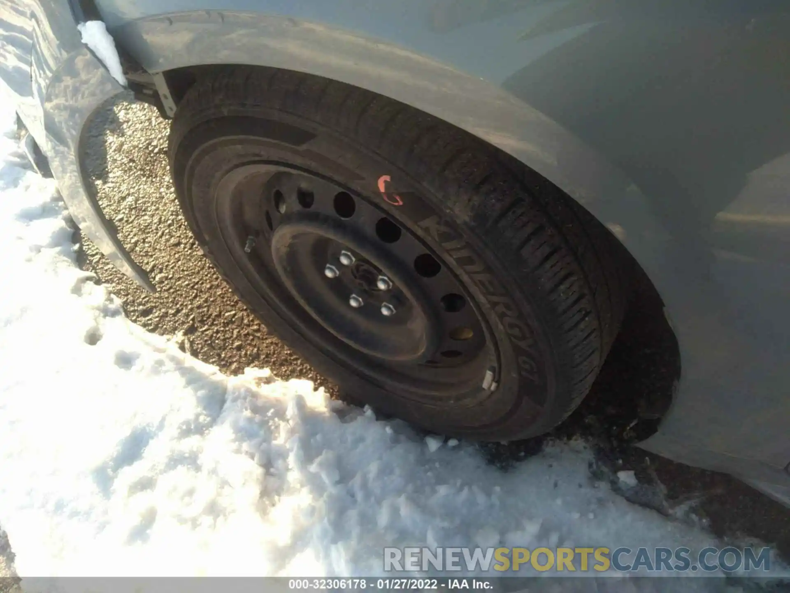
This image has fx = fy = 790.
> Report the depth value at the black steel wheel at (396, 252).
~95.9 cm
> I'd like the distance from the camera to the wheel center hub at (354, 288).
~109.9 cm
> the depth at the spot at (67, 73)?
~95.5 cm
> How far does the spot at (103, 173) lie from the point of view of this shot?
~157.8 cm
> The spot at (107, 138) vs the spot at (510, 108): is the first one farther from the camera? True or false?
true
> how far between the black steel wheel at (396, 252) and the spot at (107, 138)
~93.3 cm
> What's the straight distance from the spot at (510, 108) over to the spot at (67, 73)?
~56.1 cm
